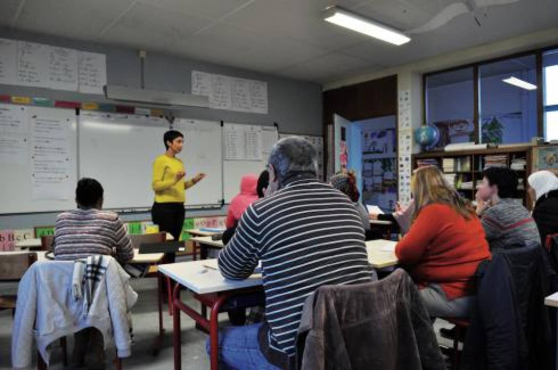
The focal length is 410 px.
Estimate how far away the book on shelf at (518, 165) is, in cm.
505.1
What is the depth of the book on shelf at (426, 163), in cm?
594.5
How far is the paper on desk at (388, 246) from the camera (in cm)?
259.0
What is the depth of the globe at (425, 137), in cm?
586.7
